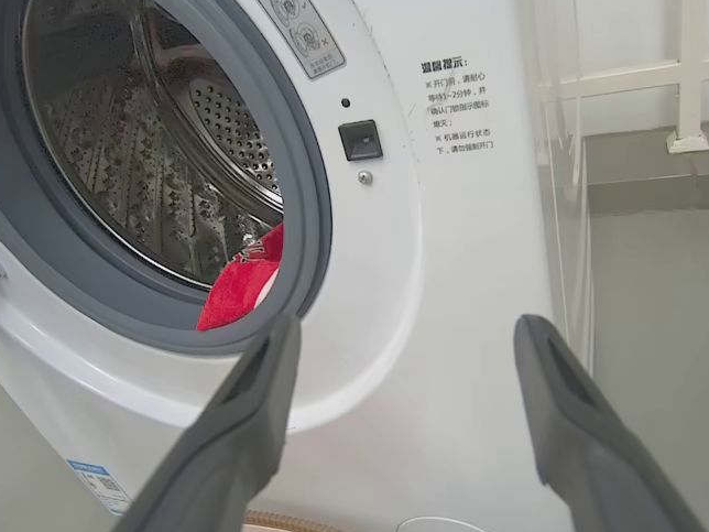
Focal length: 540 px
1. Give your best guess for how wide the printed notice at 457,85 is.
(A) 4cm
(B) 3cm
(B) 3cm
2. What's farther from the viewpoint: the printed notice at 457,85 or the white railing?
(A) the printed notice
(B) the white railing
(B) the white railing
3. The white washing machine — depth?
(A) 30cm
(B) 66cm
(B) 66cm
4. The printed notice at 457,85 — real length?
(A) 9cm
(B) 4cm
(B) 4cm
